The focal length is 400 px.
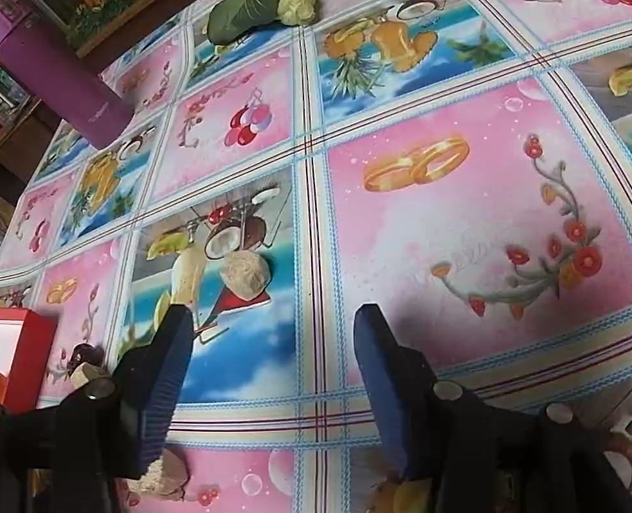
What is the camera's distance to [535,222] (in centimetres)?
14.2

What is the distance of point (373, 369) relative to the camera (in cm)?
10.4

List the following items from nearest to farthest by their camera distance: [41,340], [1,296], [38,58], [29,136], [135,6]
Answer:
[41,340], [38,58], [1,296], [135,6], [29,136]

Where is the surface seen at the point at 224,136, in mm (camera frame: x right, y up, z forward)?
(-66, 87, 272)

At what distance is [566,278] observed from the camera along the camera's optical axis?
12.6 centimetres

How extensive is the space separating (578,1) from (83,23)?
4.881 feet

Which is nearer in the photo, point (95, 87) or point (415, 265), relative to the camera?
point (415, 265)

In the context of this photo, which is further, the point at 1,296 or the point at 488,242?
the point at 1,296

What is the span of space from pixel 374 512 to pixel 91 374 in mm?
168

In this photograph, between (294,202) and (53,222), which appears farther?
(53,222)

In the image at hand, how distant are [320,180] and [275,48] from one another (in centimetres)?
17.9

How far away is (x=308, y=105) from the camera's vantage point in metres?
0.242

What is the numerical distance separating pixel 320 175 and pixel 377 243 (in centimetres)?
5.6

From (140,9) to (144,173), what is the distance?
106.2cm

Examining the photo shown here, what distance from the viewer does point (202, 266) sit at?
0.216 m

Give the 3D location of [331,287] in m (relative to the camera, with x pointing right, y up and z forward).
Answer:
(0.007, -0.014, 0.172)

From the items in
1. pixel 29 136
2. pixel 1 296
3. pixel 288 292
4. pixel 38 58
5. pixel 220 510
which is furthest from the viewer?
pixel 29 136

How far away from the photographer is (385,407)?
0.091m

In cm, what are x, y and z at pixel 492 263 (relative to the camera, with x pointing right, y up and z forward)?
(6.9, -0.4, 14.4)

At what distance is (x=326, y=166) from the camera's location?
0.208m

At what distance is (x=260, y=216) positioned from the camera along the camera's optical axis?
0.699ft

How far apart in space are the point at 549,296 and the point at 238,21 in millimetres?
350

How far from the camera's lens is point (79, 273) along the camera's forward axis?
278 millimetres
